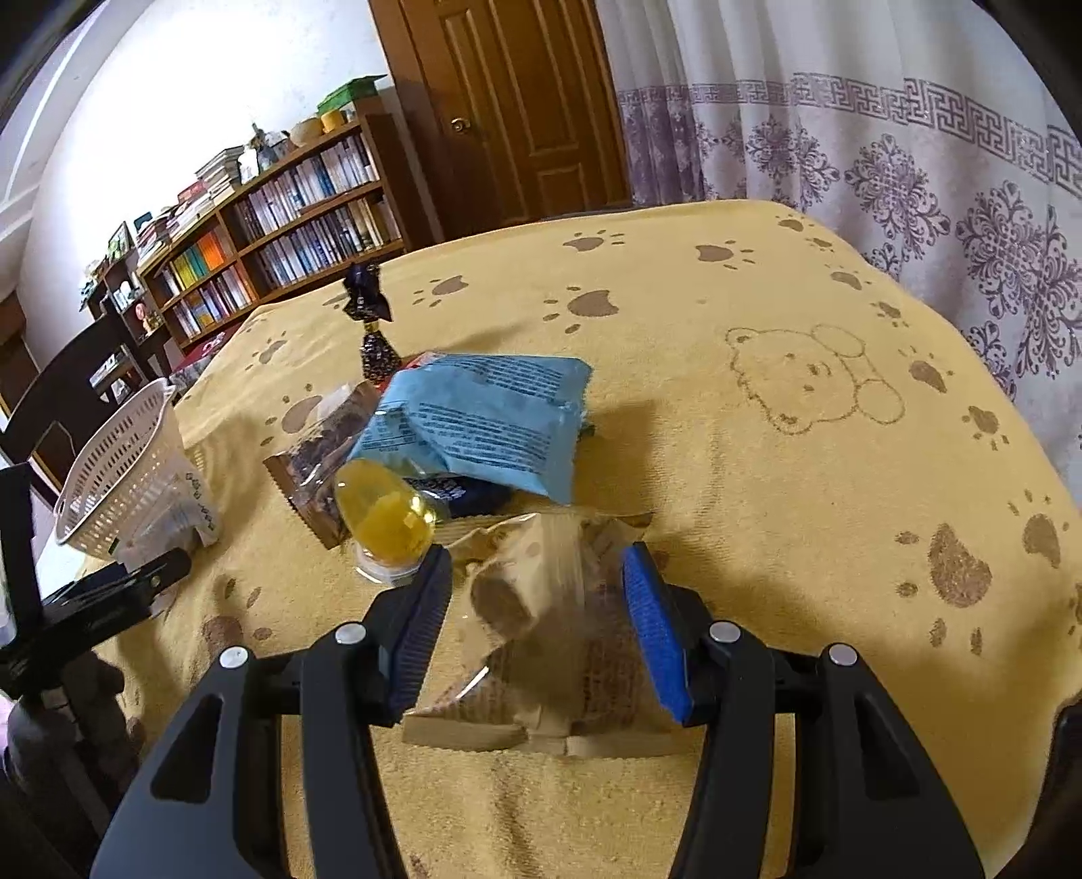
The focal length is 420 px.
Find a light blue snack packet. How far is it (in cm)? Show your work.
Pixel: (501, 419)
Edges: (382, 398), (577, 432)
Apparent size = sqrt((577 - 382)^2 + (432 - 398)^2) = 198 px
Actual size ≈ 8.5 cm
Distance = focal length * actual size / apparent size = 420 * 8.5 / 198 = 18.0 cm
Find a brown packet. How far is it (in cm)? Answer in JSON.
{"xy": [554, 675], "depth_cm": 9.3}
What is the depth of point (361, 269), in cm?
25.2
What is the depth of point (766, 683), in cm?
5.7
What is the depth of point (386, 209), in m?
1.30
